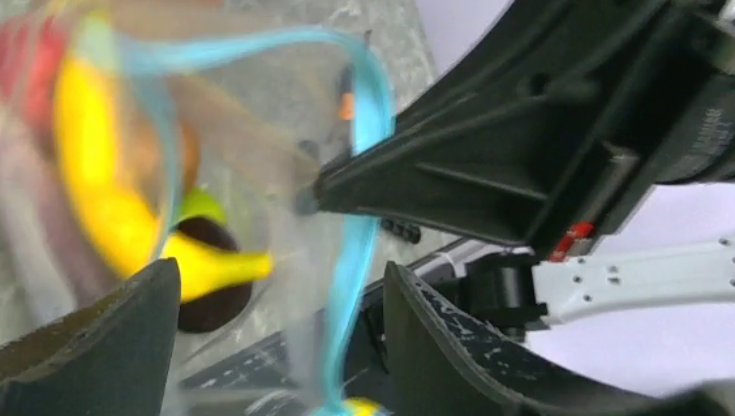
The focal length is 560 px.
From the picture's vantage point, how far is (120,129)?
0.848 feet

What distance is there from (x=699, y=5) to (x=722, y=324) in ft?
2.337

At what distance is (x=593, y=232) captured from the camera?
0.208m

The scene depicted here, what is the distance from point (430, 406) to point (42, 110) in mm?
261

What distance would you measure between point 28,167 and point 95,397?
23.4cm

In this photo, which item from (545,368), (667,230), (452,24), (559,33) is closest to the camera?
(545,368)

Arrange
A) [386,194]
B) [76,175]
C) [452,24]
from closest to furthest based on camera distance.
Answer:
[386,194] → [76,175] → [452,24]

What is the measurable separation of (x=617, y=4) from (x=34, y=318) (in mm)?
332

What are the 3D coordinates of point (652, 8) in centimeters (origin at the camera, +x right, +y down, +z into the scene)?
(7.7, -5.5, 16.2)

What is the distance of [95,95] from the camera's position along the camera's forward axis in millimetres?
257

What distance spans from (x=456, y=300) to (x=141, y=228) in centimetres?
40.1

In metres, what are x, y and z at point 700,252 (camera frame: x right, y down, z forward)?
(0.277, 0.037, 0.502)

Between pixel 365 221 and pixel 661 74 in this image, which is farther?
pixel 365 221

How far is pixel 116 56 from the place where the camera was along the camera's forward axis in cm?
25.5

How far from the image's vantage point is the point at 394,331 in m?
0.131

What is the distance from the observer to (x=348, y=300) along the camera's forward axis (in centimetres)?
22.7

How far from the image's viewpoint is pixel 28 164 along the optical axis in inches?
10.64

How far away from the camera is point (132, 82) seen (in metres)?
0.255

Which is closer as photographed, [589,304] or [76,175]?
[76,175]

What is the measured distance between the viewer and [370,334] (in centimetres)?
55.6

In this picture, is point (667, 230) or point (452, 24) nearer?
point (667, 230)

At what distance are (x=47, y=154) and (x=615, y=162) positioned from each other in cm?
25.3

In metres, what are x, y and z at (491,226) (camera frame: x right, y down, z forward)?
(0.045, 0.007, 0.216)
